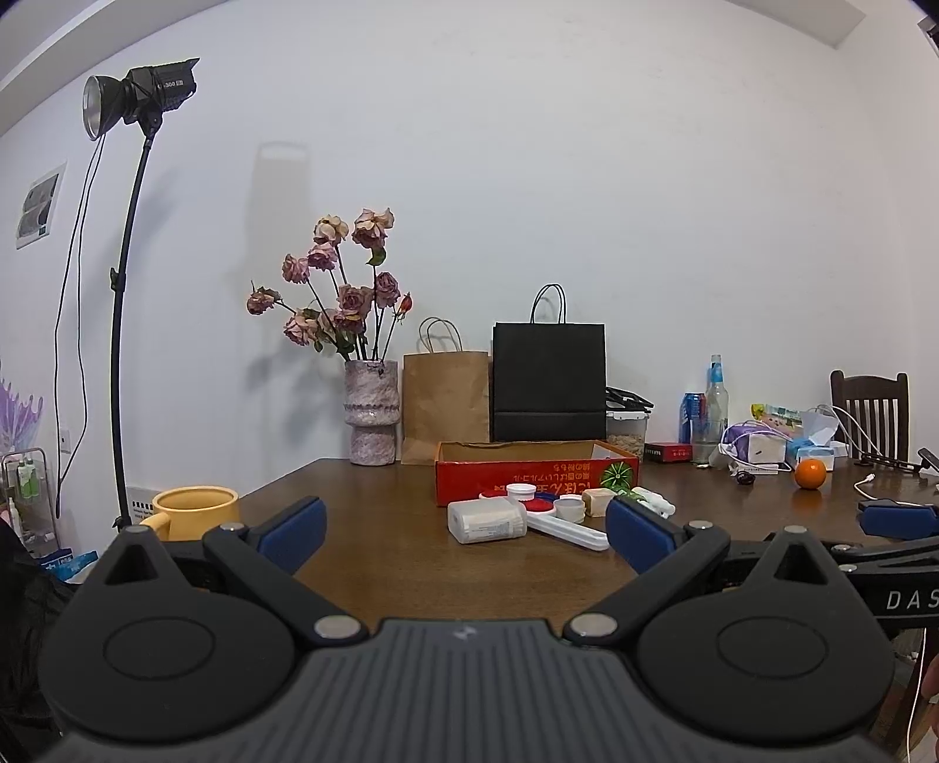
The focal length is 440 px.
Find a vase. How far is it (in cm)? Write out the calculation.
Pixel: (373, 401)
Endpoints: (345, 413), (399, 413)
Size in the image = 399 - 345 = 54 px
Actual size ~ 12.4 cm
Depth = focal length * actual size / size in the image = 440 * 12.4 / 54 = 101.0 cm
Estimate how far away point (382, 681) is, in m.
0.047
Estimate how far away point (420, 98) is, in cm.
105.2
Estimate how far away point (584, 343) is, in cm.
94.8
